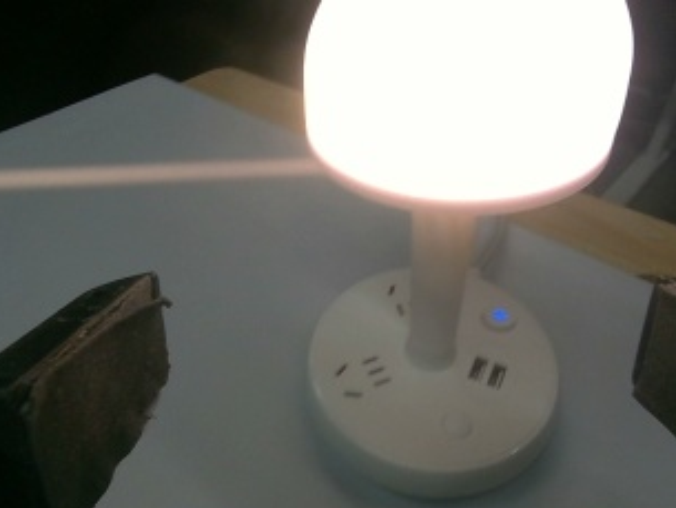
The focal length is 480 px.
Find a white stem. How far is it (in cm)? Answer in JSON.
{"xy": [442, 229], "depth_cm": 16.2}
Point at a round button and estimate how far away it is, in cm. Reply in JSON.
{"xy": [455, 420], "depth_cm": 19.9}
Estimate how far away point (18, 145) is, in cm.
44.2
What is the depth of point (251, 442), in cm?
22.6
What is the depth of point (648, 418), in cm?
22.9
